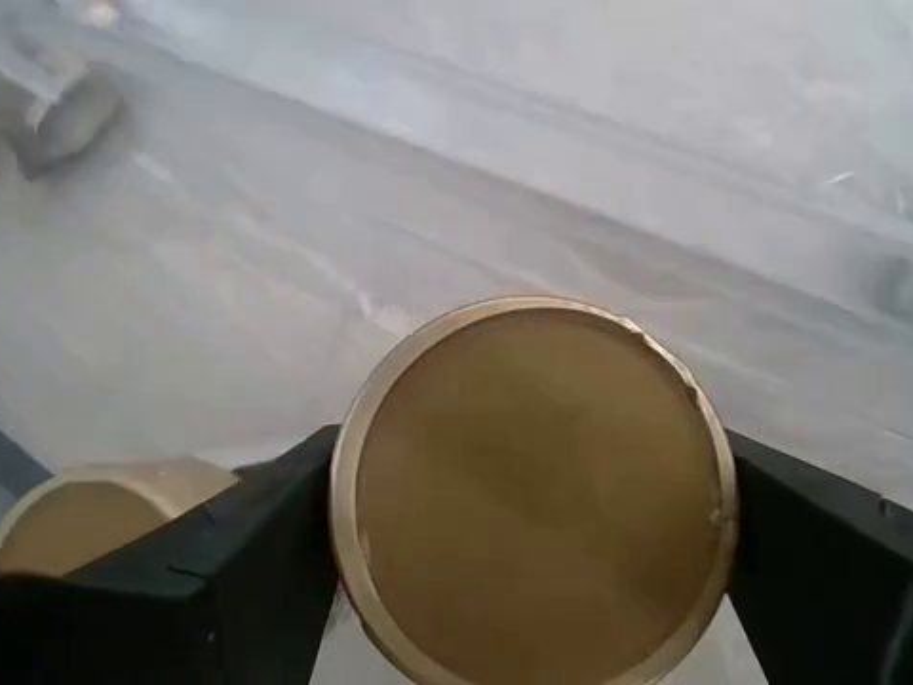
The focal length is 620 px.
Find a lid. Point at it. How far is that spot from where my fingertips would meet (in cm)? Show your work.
Where the fingertips would meet: at (529, 448), depth: about 10.9 cm
Lid: at (537, 495), depth: about 9.2 cm
Ahead = object depth - fingertip depth = 9.2 - 10.9 = -1.7 cm
Right of the fingertips: about 0.0 cm
Down from the fingertips: about 0.4 cm
Distance = sqrt(ahead^2 + right^2 + down^2) = sqrt((-1.7)^2 + 0.0^2 + 0.4^2) = 1.7 cm
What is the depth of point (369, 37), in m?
0.236
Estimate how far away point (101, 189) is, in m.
0.261
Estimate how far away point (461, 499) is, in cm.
9.1
